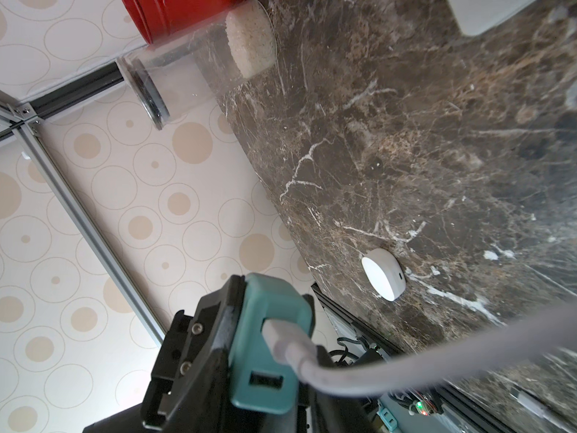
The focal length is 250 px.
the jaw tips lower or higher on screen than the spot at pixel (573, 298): lower
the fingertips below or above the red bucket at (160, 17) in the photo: below
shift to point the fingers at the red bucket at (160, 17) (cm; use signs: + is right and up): [-10, 14]
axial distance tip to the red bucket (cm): 22
